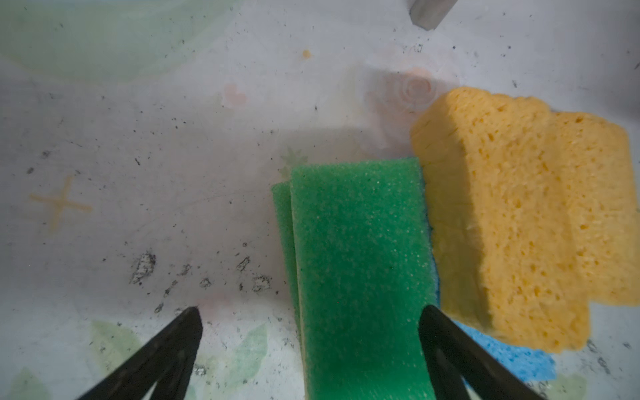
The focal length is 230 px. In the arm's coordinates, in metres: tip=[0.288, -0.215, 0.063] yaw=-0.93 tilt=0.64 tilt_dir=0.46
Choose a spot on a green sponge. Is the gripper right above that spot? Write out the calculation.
Green sponge: at (363, 249)
Where the gripper would land: (308, 317)
Gap right in the image ≈ 0.026 m
Gap up in the image ≈ 0.028 m
Image right, in the arm's axes = (cos(yaw), sin(yaw)) = (cos(-0.93), sin(-0.93)) = (0.598, -0.802)
Image up, in the arm's axes = (-sin(yaw), cos(yaw)) = (0.802, 0.598)
Move = gap right × image right + gap up × image up = 0.026 × (0.598, -0.802) + 0.028 × (0.802, 0.598) = (0.038, -0.004) m
Goal = tip + move = (0.288, -0.215) + (0.038, -0.004) = (0.326, -0.219) m
Distance to move = √(0.038² + (-0.004)²) = 0.038 m
Lined up (within 0.02 m)? 0.038 ≥ 0.02, so no
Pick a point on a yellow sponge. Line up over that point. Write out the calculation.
Yellow sponge: at (483, 139)
Where the gripper would land: (308, 317)
Gap right in the image ≈ 0.081 m
Gap up in the image ≈ 0.075 m
Image right, in the arm's axes = (cos(yaw), sin(yaw)) = (cos(-0.93), sin(-0.93)) = (0.598, -0.802)
Image up, in the arm's axes = (-sin(yaw), cos(yaw)) = (0.802, 0.598)
Move = gap right × image right + gap up × image up = 0.081 × (0.598, -0.802) + 0.075 × (0.802, 0.598) = (0.109, -0.020) m
Goal = tip + move = (0.288, -0.215) + (0.109, -0.020) = (0.397, -0.235) m
Distance to move = √(0.109² + (-0.020)²) = 0.111 m
Lined up before the move (within 0.02 m)? 0.111 ≥ 0.02, so no
